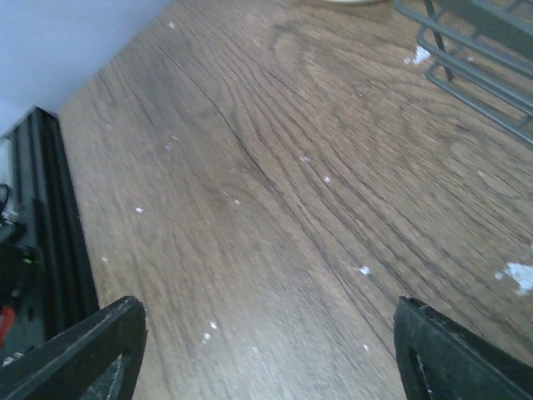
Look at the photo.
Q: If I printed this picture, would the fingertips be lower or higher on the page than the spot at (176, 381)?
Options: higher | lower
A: higher
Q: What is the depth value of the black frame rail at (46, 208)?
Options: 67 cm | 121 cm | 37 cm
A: 37 cm
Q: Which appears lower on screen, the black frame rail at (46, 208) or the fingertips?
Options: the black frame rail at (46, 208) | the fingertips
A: the fingertips
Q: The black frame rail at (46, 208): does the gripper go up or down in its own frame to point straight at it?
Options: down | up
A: down
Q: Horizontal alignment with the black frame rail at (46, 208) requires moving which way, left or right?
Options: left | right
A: left
